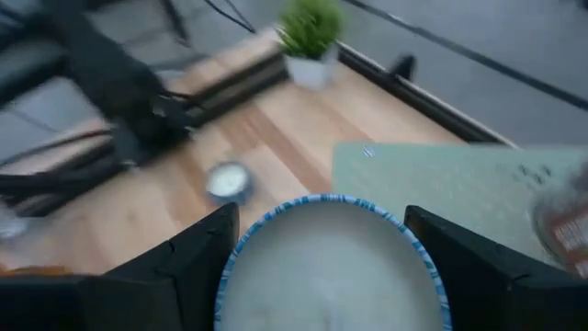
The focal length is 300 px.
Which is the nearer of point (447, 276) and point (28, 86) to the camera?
point (447, 276)

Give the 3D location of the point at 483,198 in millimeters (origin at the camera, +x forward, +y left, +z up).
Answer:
(208, -133, -22)

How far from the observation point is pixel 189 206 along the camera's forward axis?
16.78 inches

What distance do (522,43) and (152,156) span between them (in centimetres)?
233.9

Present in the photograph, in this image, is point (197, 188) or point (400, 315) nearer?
point (400, 315)

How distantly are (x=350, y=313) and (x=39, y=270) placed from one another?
0.449m

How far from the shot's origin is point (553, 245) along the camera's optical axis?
166 mm

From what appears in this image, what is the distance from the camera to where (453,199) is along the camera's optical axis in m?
0.212

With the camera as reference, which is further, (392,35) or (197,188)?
(392,35)

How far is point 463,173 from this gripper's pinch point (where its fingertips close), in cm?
16.3

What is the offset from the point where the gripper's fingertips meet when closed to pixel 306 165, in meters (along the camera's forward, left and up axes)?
(0.332, -0.008, 0.020)

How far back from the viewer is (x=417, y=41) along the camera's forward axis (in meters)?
2.045

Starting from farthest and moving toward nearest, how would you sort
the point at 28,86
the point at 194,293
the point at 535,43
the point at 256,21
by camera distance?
the point at 256,21 > the point at 535,43 > the point at 28,86 > the point at 194,293

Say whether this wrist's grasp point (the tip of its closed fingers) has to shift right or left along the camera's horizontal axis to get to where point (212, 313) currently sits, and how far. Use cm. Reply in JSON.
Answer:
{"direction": "left", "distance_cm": 3.3}

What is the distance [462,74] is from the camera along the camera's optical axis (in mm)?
1800

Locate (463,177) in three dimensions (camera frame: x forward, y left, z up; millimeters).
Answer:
(220, -126, -8)

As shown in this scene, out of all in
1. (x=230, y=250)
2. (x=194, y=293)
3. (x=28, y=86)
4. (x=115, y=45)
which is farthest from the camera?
(x=28, y=86)

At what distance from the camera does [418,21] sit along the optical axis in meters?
2.185

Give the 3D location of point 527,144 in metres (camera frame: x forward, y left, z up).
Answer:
(1.442, -1.142, 0.108)

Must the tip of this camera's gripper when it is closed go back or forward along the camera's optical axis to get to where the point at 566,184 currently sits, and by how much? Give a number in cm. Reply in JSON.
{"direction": "forward", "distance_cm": 6.1}

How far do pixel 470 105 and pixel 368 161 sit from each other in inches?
67.18

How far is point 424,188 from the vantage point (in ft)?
0.729

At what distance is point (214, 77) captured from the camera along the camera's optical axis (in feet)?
1.946

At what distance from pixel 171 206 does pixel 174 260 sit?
39.7 cm

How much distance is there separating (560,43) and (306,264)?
255.3 cm

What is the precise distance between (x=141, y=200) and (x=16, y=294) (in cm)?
45.5

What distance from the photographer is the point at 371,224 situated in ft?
0.257
